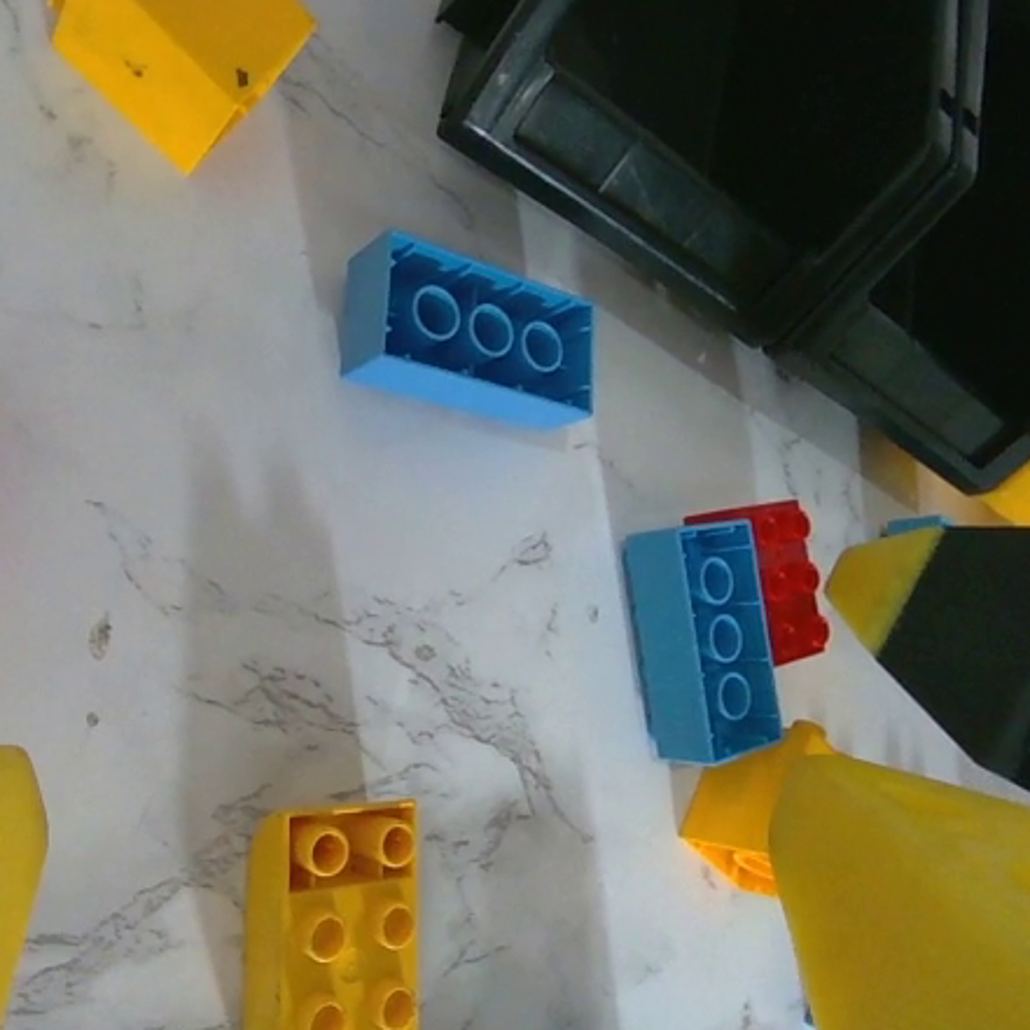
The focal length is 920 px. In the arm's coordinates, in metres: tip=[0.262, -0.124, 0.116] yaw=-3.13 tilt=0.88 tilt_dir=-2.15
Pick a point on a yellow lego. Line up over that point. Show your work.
Yellow lego: pixel (332, 940)
Where the gripper would land: (113, 736)
Gap right in the picture ≈ 0.040 m
Gap up in the picture ≈ -0.038 m
Picture right, in the arm's axes = (cos(yaw), sin(yaw)) = (cos(-3.13), sin(-3.13)) = (-1.000, -0.012)
Picture up, in the arm's axes = (-sin(yaw), cos(yaw)) = (0.012, -1.000)
Move = gap right × picture right + gap up × picture up = 0.040 × (-1.000, -0.012) + (-0.038) × (0.012, -1.000) = (-0.040, 0.038) m
New position = tip + move = (0.262, -0.124) + (-0.040, 0.038) = (0.222, -0.086) m
Distance to move = √((-0.040)² + 0.038²) = 0.055 m
Already lined up (within 0.02 m)? 0.055 ≥ 0.02, so no
